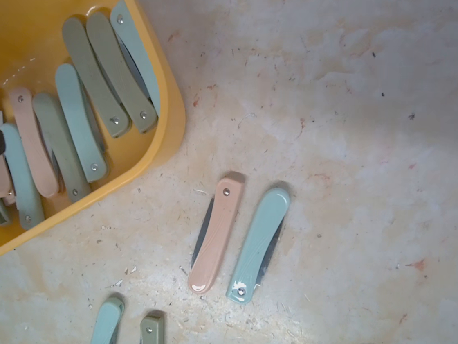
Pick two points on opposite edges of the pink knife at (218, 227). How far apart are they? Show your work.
Actual span: about 10.3 cm
Opposite edges: (198, 293), (235, 172)
Span in pixels = sqrt((235 - 198)^2 + (293 - 172)^2) = 127 px
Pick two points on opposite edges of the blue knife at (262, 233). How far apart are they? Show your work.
Actual span: about 9.8 cm
Opposite edges: (235, 301), (281, 186)
Span in pixels = sqrt((281 - 235)^2 + (301 - 186)^2) = 124 px
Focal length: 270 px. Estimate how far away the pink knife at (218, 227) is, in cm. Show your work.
Distance = focal length * actual span / span in pixels = 270 * 10.3 / 127 = 21.9 cm
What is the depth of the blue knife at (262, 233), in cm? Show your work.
Distance = focal length * actual span / span in pixels = 270 * 9.8 / 124 = 21.3 cm
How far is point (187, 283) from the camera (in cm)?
25.1
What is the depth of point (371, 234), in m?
0.212
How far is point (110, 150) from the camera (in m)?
0.248
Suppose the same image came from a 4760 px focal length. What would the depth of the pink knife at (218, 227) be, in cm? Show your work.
Distance = focal length * actual span / span in pixels = 4760 * 10.3 / 127 = 386.0 cm
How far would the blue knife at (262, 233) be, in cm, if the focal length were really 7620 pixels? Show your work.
Distance = focal length * actual span / span in pixels = 7620 * 9.8 / 124 = 602.2 cm
